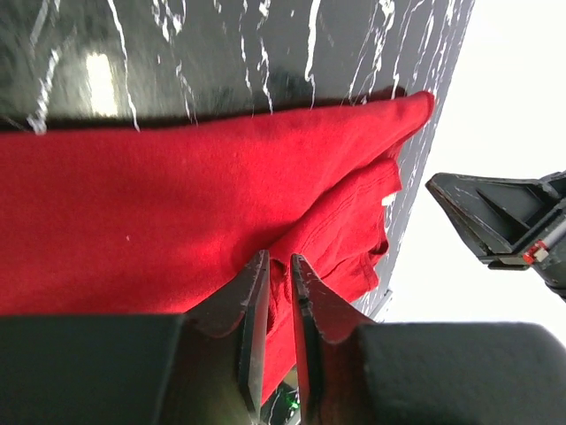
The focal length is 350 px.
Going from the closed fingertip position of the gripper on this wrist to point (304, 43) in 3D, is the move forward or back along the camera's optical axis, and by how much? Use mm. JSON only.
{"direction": "forward", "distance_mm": 23}

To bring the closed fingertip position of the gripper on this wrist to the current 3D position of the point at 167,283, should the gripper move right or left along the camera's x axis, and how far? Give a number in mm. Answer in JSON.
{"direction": "left", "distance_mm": 47}

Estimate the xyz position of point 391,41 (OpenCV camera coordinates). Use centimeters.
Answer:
(8.0, -13.0, 25.5)

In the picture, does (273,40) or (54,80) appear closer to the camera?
(54,80)

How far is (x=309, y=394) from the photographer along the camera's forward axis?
0.223 feet

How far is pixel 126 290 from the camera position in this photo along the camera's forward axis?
12.8 cm

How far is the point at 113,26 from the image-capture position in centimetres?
9.8

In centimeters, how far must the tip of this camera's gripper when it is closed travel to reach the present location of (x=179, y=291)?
4.6

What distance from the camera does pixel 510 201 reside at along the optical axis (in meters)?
0.270

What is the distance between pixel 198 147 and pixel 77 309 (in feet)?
0.228

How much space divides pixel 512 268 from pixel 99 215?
29.2 cm

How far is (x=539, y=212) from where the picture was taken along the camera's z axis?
10.39 inches

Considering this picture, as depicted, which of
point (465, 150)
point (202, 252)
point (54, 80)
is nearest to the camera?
point (54, 80)

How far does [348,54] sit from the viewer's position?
0.212 meters

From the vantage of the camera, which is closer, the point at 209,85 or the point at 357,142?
the point at 209,85

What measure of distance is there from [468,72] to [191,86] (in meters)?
0.479

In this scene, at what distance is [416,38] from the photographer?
29.3cm

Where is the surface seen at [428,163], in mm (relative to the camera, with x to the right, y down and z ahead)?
(219, -80, 521)

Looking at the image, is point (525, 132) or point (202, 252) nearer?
point (202, 252)

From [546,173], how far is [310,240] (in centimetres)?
44.3

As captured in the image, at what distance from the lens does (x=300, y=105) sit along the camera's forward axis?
7.45 inches

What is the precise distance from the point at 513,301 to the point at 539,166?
0.230 meters

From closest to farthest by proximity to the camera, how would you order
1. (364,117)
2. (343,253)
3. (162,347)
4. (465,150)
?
1. (162,347)
2. (364,117)
3. (343,253)
4. (465,150)

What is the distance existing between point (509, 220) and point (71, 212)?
289 mm

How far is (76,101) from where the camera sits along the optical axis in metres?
0.098

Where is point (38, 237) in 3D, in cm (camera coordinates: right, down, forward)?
(-7.0, 0.6, 9.7)

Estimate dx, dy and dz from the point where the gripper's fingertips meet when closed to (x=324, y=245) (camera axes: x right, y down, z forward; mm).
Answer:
(28, 0, 78)
